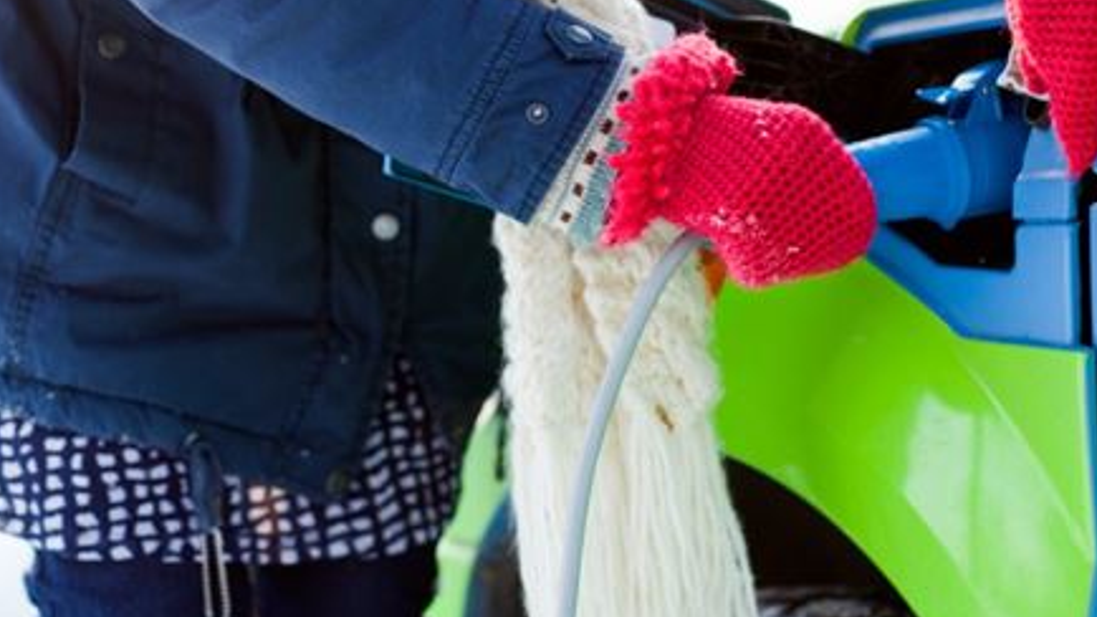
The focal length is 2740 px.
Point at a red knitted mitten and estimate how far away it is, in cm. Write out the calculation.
Position in the image: (736, 170)
Edge pixels: (625, 102), (863, 251)
Size in pixels = √((863 − 625)² + (251 − 102)²) = 281 px
Actual size ≈ 17.5 cm
Depth = focal length × actual size ÷ size in pixels = 2740 × 17.5 ÷ 281 = 170.6 cm
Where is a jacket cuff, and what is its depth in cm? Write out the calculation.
Position in the image: (532, 109)
Edge pixels: (481, 198), (582, 21)
Size in pixels = √((582 − 481)² + (198 − 21)²) = 204 px
Actual size ≈ 13.3 cm
Depth = focal length × actual size ÷ size in pixels = 2740 × 13.3 ÷ 204 = 178.6 cm
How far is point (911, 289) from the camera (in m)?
1.829
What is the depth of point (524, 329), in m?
1.886
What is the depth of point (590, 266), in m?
1.851
